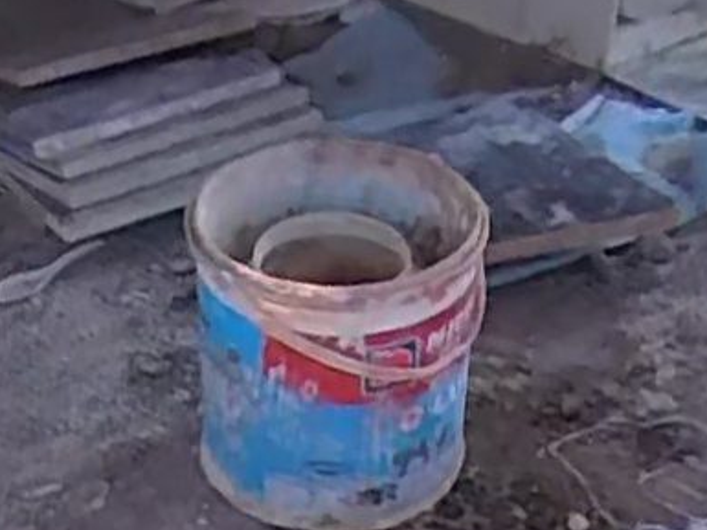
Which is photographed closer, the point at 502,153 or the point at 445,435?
the point at 445,435

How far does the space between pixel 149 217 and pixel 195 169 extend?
61mm

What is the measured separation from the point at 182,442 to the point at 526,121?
52.4cm

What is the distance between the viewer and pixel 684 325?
41.20 inches

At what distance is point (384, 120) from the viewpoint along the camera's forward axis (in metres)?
1.301

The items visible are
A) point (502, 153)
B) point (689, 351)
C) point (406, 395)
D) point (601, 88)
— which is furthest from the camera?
point (601, 88)

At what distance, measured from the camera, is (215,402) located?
811 millimetres

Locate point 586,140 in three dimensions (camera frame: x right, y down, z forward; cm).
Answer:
(20.8, -11.2, 118.8)

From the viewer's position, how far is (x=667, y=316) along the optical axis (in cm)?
105.5

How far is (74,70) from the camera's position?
1187mm

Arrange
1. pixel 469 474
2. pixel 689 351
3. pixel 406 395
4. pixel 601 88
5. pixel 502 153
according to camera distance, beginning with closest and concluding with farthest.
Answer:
pixel 406 395, pixel 469 474, pixel 689 351, pixel 502 153, pixel 601 88

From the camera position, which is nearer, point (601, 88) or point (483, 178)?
point (483, 178)

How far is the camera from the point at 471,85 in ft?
4.430

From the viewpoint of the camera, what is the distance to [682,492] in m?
0.857

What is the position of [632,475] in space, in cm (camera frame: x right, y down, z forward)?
(18.3, 14.0, 87.4)

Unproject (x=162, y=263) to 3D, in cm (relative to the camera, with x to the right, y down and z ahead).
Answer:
(-15.5, -0.2, 104.9)

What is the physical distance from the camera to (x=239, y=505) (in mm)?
824

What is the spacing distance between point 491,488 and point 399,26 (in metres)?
0.682

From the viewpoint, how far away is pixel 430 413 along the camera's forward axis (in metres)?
0.800

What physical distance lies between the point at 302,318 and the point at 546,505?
0.756ft

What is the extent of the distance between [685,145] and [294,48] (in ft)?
1.331

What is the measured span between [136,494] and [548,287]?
1.293ft

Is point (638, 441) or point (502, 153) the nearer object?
point (638, 441)
